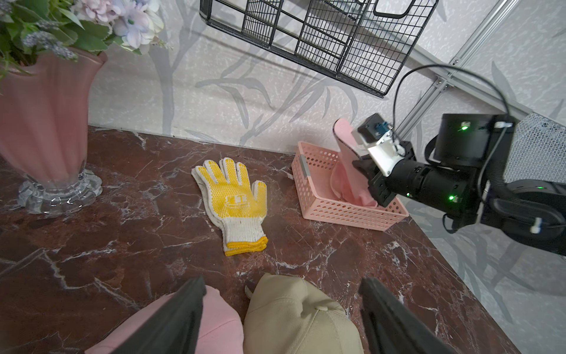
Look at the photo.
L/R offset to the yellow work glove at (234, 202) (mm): left by 100
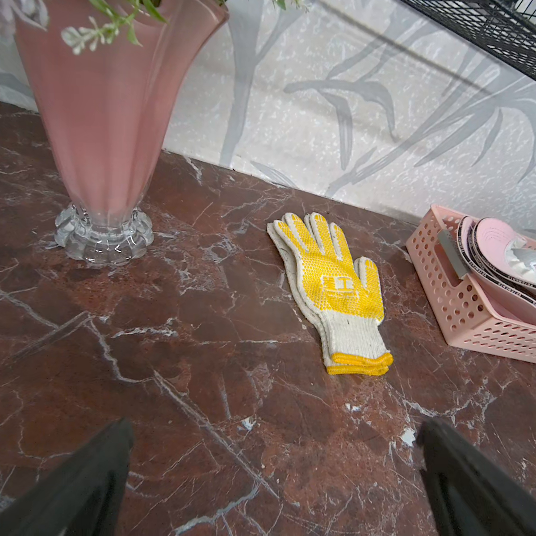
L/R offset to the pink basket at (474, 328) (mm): right by 255
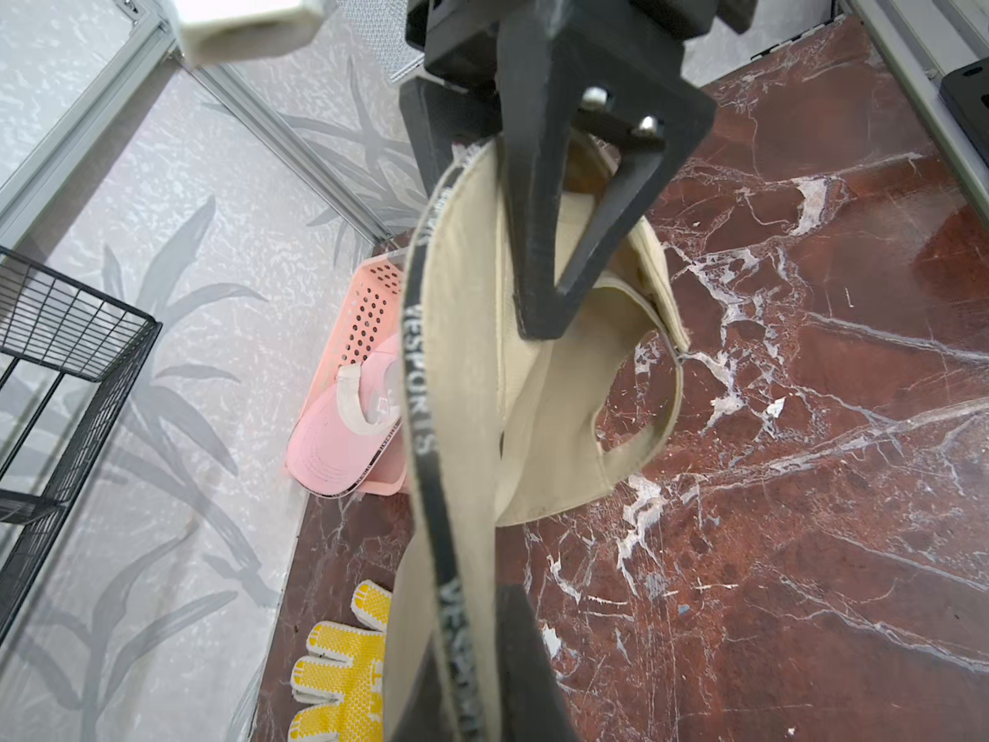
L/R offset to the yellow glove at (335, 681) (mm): left by 147
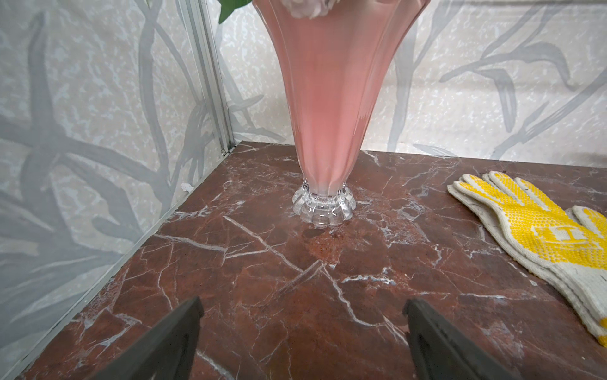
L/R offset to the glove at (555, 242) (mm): right by 289
